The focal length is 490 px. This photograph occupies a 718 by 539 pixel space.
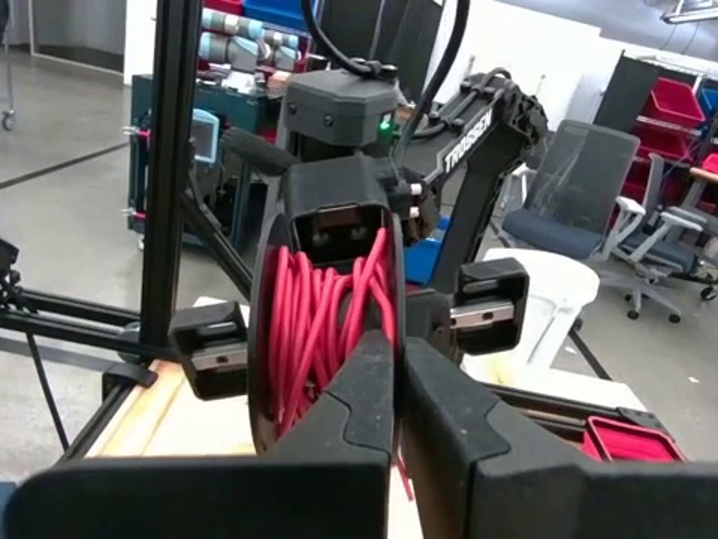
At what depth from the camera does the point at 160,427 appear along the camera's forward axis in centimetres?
53.6

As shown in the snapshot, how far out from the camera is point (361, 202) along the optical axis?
21.7 cm

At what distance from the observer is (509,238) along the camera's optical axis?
275.5 cm

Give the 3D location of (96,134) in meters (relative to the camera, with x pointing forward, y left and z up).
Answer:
(4.257, 2.345, 1.209)

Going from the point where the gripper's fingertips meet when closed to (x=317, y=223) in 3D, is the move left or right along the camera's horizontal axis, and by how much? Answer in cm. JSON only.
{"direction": "left", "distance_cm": 2.8}

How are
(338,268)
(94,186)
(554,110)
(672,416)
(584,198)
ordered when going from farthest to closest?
(554,110) > (94,186) > (584,198) > (672,416) > (338,268)

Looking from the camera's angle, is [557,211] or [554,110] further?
[554,110]

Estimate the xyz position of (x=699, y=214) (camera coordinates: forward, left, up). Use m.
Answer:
(3.384, -2.368, 0.381)

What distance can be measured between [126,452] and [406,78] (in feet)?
13.508

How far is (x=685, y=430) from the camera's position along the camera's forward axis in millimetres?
2179

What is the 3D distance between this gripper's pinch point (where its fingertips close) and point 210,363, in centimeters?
16.5

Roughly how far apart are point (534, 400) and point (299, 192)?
61.3 cm

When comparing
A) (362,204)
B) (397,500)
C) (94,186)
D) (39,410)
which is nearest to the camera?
(362,204)

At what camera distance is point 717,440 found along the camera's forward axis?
2.158 metres

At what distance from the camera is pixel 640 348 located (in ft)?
9.376

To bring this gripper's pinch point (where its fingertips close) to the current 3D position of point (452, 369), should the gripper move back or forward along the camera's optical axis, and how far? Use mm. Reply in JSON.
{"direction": "back", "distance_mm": 25}

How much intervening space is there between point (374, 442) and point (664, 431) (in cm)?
77.4

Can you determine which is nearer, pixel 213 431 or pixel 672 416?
pixel 213 431

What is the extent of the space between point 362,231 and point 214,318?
0.086 metres

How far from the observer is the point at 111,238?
2561 mm

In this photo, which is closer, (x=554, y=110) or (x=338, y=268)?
(x=338, y=268)

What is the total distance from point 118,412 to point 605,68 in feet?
17.074

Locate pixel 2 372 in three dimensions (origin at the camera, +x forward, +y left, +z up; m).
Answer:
(1.561, 1.179, -0.338)

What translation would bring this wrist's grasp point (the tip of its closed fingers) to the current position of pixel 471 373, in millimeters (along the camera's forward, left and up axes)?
(666, -171, -147)

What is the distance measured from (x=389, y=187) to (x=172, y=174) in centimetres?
38.4

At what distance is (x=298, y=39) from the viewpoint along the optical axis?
11.095ft

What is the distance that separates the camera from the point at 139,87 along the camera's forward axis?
224.6 centimetres
